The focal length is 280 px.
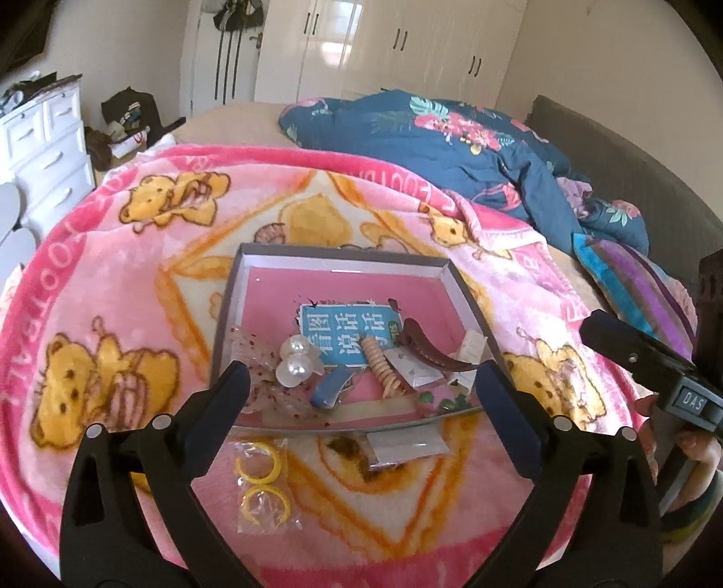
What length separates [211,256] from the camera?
341 millimetres

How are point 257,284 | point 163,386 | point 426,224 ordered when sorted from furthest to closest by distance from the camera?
1. point 426,224
2. point 257,284
3. point 163,386

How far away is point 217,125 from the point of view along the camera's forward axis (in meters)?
0.840

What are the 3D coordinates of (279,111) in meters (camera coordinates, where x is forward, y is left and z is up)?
(1.095, 0.393, 0.846)

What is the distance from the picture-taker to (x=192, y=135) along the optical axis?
0.722 m

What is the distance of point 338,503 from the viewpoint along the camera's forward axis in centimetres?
18.0

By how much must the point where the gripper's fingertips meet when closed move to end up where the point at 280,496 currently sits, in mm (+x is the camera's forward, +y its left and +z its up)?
(33, 62, -126)

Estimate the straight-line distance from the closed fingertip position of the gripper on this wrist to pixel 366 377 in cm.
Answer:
15.7

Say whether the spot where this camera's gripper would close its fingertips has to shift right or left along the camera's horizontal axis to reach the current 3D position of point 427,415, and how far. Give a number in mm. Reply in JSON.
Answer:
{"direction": "right", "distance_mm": 61}

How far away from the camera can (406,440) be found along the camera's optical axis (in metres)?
0.219

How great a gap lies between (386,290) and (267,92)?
8.225 ft

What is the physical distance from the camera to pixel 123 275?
272 millimetres

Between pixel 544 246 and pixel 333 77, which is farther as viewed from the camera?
pixel 333 77

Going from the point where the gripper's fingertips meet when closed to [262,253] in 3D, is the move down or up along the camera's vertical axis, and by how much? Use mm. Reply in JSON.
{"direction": "up", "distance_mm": 79}

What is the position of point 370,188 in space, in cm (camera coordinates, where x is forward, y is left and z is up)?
(53.1, -1.8, 19.8)

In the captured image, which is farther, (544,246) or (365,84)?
(365,84)

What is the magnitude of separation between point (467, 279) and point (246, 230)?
360 mm

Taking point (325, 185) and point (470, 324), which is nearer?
point (470, 324)

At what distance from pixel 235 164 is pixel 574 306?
747 millimetres

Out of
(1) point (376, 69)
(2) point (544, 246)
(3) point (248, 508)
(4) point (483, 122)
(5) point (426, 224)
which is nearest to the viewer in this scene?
(3) point (248, 508)

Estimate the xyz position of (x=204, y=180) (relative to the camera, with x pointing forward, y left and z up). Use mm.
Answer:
(441, 297, 205)

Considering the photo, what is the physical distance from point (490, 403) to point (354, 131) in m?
0.663

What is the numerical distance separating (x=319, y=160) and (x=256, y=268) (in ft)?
1.082

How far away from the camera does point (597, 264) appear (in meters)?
0.558

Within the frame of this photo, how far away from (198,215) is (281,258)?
0.620 ft

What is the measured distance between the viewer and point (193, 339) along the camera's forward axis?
25.4cm

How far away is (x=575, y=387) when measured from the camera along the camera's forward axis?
0.306m
